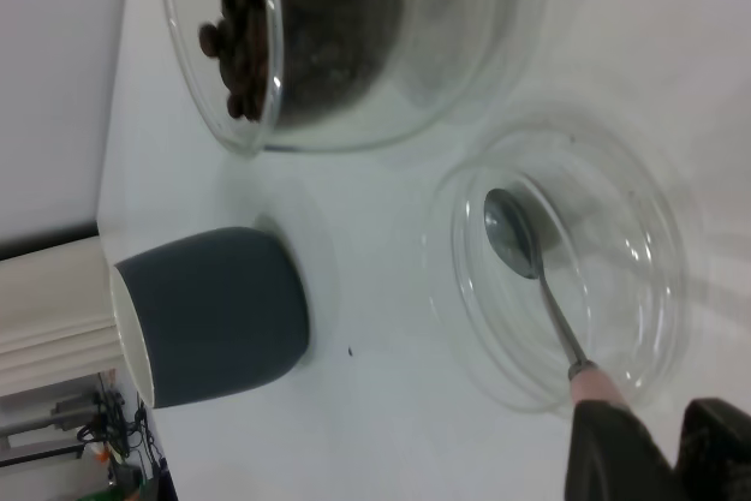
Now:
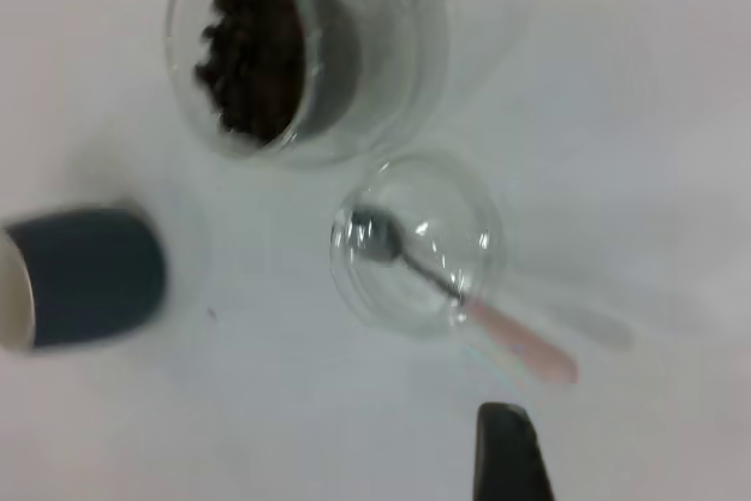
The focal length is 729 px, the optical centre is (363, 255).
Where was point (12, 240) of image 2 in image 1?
[123, 278]
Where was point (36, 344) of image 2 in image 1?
[161, 390]
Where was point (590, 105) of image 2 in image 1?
out of view
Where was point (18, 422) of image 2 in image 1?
[229, 452]
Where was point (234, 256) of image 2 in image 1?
[359, 280]
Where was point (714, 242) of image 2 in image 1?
out of view
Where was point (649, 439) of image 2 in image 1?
out of view
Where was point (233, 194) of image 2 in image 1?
[347, 202]
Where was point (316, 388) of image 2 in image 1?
[460, 457]
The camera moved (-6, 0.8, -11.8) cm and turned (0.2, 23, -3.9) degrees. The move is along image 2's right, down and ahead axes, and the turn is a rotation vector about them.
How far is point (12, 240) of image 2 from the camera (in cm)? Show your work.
In image 1: (123, 278)
Lens distortion: small
Without the rotation = (123, 278) rotated by (-0.2, -23, 3.9) degrees = (-277, 254)
Disparity in x = -277 − 12 = -289 px
Pixels from centre = -277 − 363 = -640 px
Depth = (focal length × move right − pixels from centre × move ahead) / disparity = (729 × (-6) − (-640) × (-11.8)) / (-289) = (-4374 − 7552) / (-289) = -11926 / (-289) = 41.3 cm
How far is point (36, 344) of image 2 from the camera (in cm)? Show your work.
In image 1: (161, 390)
Lens distortion: small
Without the rotation = (161, 390) rotated by (-0.2, -23, 3.9) degrees = (-229, 396)
Disparity in x = -229 − 36 = -265 px
Pixels from centre = -229 − 363 = -592 px
Depth = (focal length × move right − pixels from centre × move ahead) / disparity = (729 × (-6) − (-592) × (-11.8)) / (-265) = (-4374 − 6985.6) / (-265) = -11359.6 / (-265) = 42.9 cm
